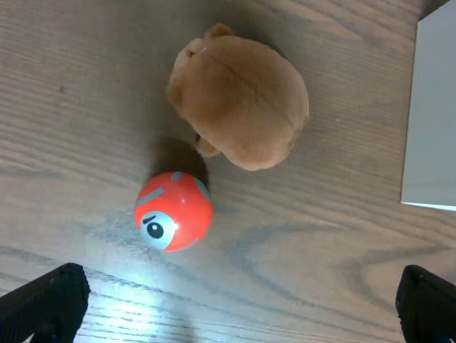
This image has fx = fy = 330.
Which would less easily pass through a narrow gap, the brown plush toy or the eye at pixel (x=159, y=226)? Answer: The brown plush toy.
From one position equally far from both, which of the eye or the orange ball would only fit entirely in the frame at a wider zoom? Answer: The orange ball.
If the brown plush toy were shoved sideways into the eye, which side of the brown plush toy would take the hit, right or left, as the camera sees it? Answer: Left.
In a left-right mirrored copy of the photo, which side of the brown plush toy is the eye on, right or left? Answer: Right.
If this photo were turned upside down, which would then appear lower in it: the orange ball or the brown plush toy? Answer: The brown plush toy.
